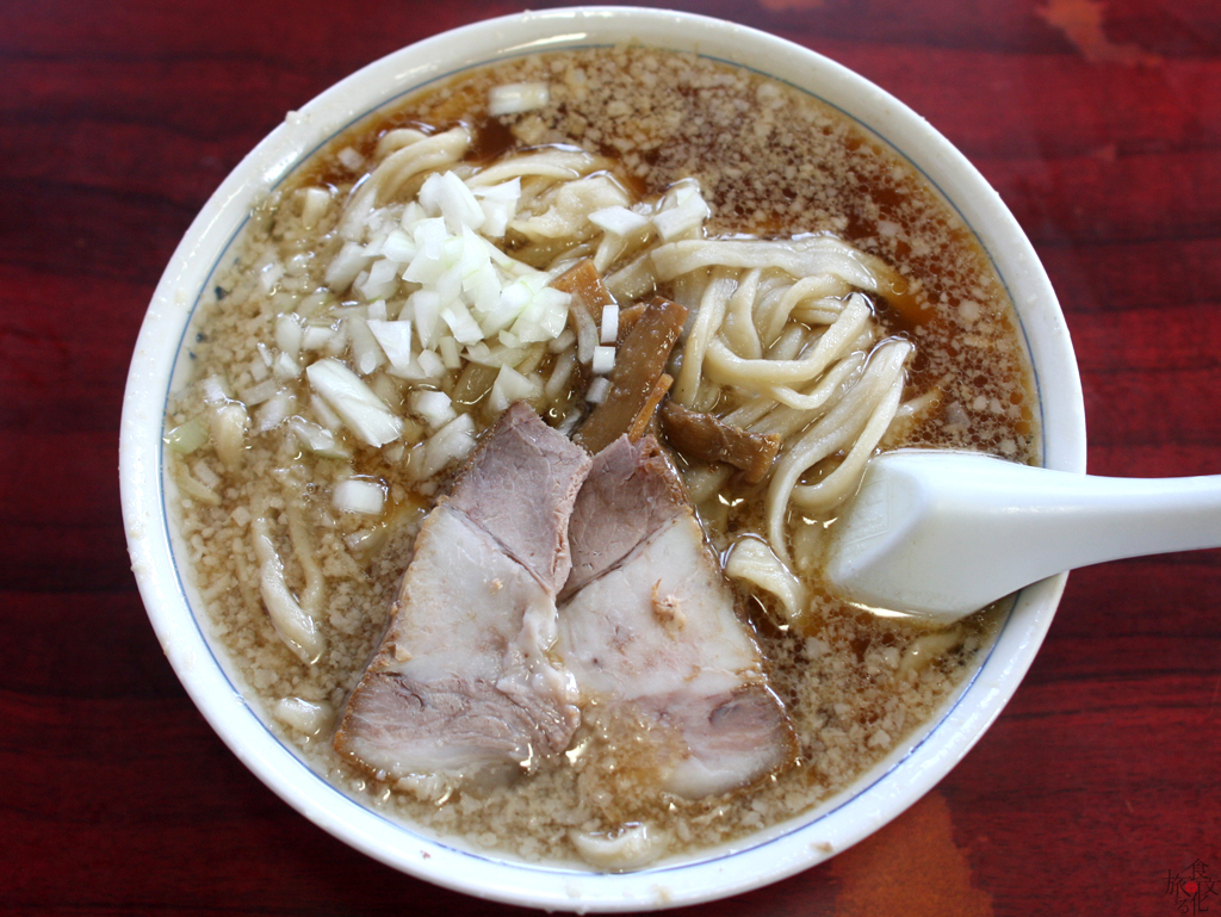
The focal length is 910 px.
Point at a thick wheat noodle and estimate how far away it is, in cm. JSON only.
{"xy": [770, 258], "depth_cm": 22.4}
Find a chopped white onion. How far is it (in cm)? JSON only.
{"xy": [354, 402], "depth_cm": 21.1}
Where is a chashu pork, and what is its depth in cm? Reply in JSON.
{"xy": [477, 620], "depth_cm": 20.3}
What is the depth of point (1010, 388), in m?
0.213
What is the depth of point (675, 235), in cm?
22.2
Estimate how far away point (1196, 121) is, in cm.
26.1
